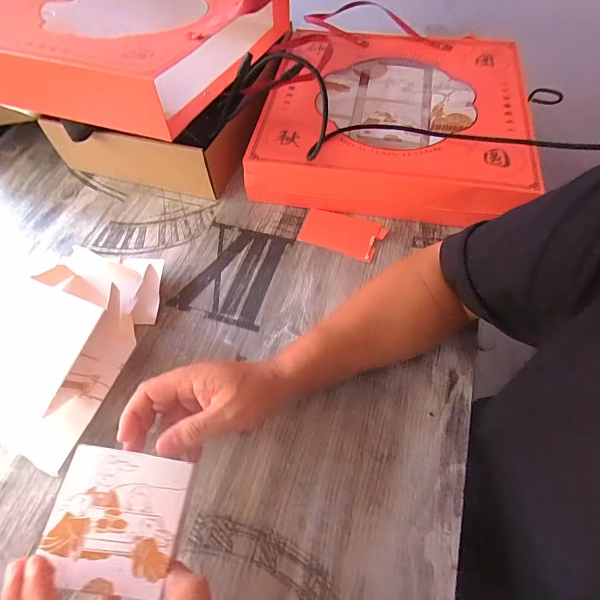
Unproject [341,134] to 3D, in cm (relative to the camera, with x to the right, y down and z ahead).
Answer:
(5.5, -22.0, 51.1)

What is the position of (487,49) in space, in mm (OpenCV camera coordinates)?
(293, -391, 600)

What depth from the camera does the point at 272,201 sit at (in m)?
0.540

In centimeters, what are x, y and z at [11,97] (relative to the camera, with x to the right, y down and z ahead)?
(-36.3, -25.5, 48.3)

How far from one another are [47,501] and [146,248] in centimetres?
30.5

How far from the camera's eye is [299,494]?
36.1cm

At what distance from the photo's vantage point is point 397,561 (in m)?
0.331

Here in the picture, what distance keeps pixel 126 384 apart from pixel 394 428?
0.950ft

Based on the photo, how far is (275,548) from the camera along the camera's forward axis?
33.9 centimetres

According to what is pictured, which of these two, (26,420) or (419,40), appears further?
(419,40)

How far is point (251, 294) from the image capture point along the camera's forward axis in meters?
0.475

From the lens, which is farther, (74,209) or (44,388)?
(74,209)

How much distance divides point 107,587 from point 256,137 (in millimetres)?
478

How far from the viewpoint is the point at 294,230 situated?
1.720 ft

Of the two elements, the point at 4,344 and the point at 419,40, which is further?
the point at 419,40

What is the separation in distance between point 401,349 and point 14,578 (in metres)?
0.343

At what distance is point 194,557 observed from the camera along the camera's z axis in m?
0.338

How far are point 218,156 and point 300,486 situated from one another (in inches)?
16.46

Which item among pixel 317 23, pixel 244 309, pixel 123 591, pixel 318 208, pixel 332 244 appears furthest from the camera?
pixel 317 23

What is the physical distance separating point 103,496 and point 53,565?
4.6 centimetres

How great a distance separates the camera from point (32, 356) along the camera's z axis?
364 mm

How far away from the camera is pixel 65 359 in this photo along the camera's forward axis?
14.58 inches

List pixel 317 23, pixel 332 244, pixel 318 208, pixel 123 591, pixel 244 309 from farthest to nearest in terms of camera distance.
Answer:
pixel 317 23
pixel 332 244
pixel 318 208
pixel 244 309
pixel 123 591
